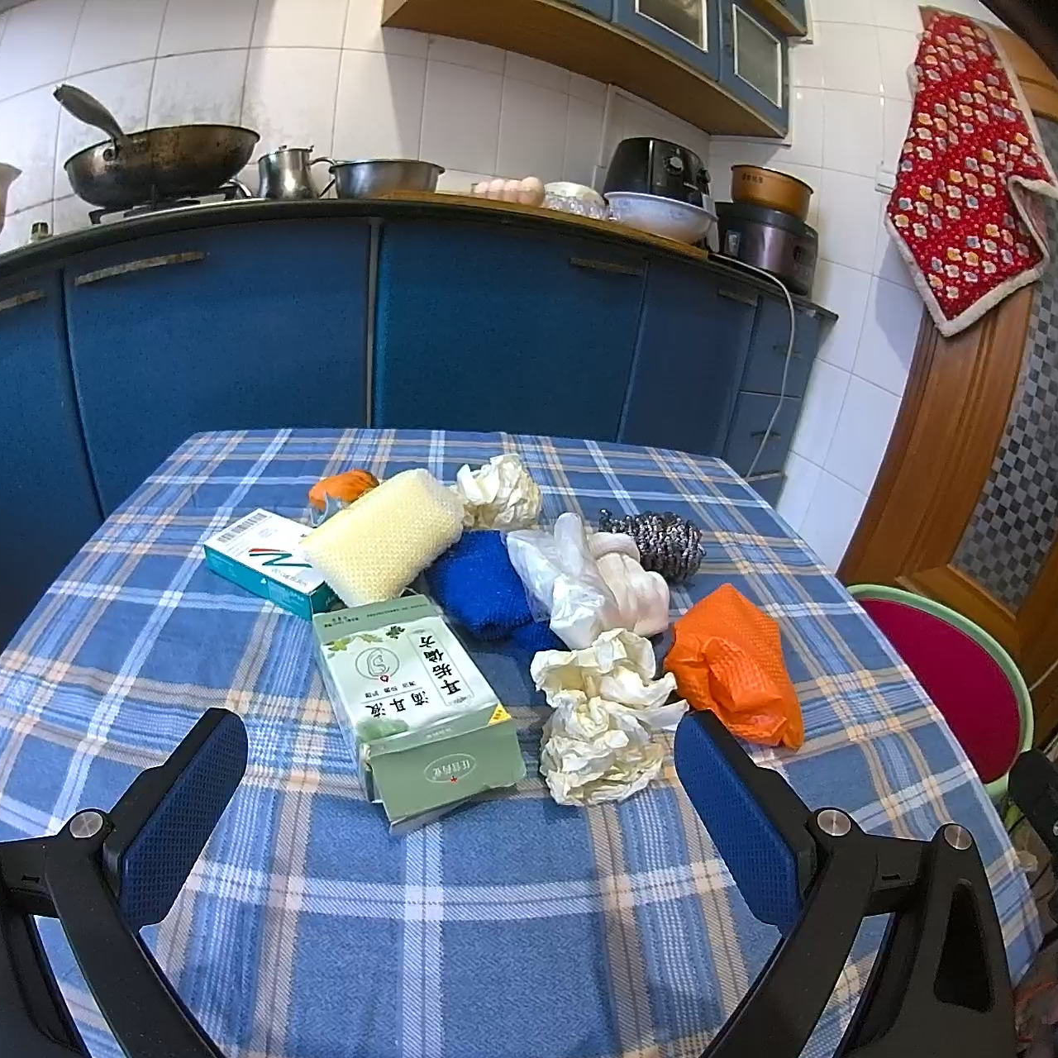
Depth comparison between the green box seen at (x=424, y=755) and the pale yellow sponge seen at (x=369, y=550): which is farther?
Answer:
pale yellow sponge
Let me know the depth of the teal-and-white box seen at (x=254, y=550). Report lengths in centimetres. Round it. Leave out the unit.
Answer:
27
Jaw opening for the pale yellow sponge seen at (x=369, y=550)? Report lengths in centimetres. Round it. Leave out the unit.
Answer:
5
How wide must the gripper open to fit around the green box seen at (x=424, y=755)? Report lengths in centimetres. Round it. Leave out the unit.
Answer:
6
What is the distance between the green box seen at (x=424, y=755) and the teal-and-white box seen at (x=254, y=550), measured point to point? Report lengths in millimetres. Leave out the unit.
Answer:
167
